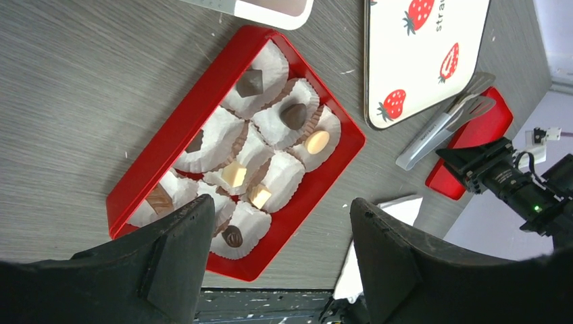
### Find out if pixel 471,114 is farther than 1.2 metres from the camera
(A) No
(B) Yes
(A) No

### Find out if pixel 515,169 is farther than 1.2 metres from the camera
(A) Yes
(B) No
(B) No

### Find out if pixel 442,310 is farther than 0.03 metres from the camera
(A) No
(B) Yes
(B) Yes

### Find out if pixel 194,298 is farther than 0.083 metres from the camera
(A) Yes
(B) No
(A) Yes

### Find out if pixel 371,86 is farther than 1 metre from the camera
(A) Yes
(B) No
(B) No

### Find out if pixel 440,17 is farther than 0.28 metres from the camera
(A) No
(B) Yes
(B) Yes

